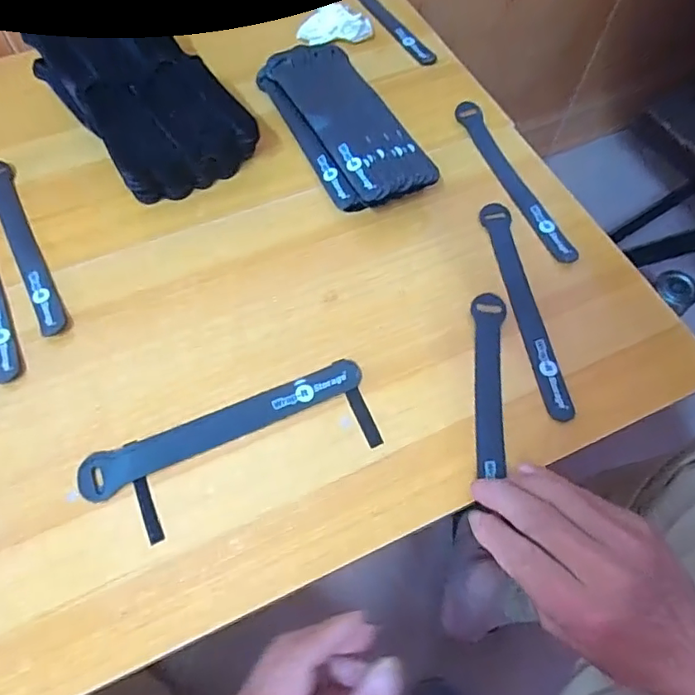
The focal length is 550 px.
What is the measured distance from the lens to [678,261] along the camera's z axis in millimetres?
1098

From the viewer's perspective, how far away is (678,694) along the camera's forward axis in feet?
0.931

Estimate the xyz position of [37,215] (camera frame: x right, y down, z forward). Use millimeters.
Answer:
(-267, -114, 471)

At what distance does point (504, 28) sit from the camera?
0.832m

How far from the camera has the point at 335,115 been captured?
0.492 m

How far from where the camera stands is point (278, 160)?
50.3 cm

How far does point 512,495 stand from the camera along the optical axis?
12.47 inches

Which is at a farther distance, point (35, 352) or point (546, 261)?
point (546, 261)

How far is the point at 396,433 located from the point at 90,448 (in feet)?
0.690

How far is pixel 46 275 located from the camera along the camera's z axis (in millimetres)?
441

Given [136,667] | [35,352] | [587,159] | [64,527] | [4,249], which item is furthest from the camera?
[587,159]

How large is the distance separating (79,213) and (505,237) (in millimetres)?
369

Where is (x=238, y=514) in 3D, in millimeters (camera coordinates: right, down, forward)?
(-71, 109, 357)

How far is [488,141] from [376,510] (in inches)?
14.16

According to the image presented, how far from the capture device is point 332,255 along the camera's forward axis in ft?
1.495

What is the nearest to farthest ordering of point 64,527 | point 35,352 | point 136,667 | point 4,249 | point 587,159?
point 136,667
point 64,527
point 35,352
point 4,249
point 587,159

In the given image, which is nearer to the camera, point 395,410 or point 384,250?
point 395,410

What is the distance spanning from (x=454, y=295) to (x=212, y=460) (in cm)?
22.0

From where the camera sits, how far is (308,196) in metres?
0.485

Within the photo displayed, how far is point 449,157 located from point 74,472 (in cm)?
40.8

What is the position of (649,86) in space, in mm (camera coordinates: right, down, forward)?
(672, -580, 1216)

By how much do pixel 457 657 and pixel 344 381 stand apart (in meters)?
0.515

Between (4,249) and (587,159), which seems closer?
(4,249)
